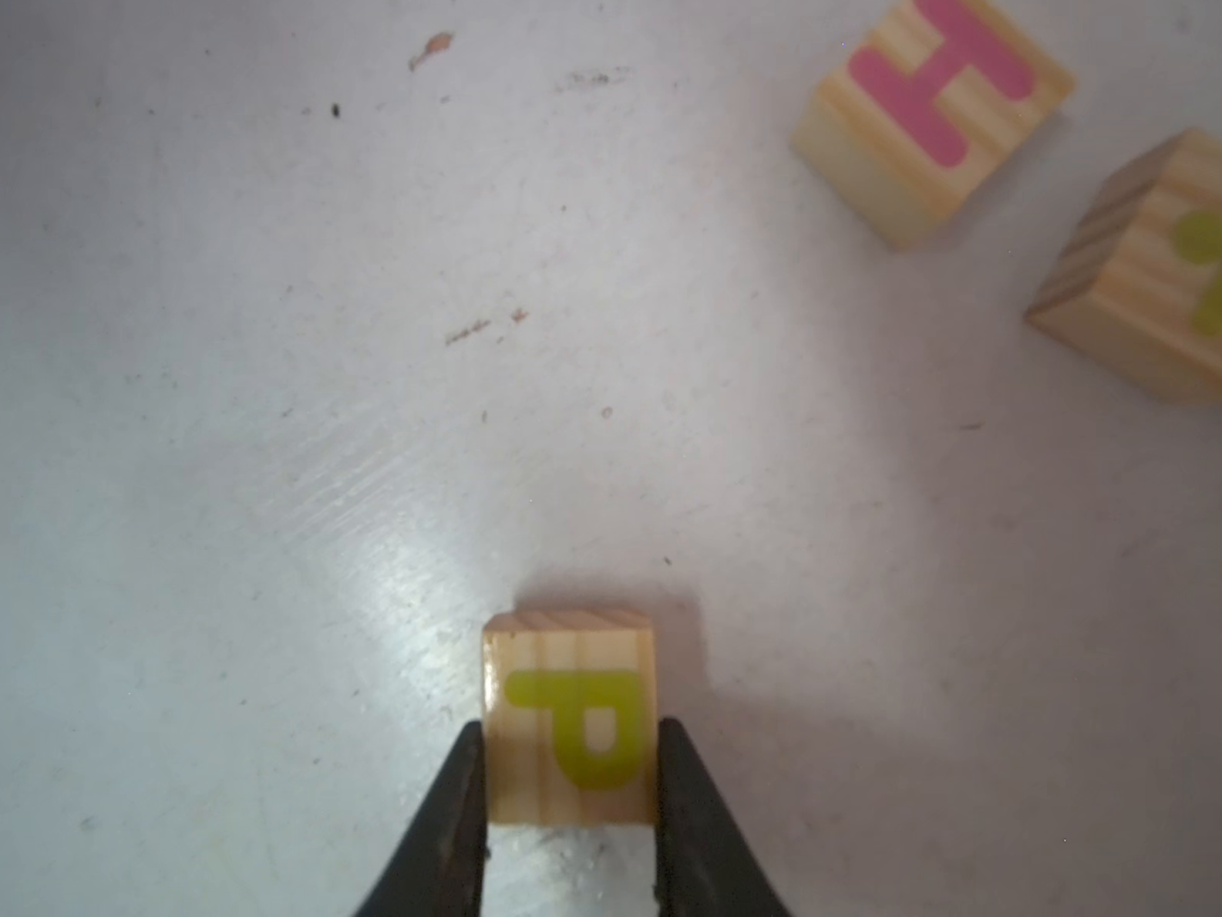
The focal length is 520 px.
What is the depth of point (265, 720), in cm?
11.1
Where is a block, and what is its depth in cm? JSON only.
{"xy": [944, 89], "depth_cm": 8.8}
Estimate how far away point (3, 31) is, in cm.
12.0
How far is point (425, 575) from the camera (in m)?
0.108
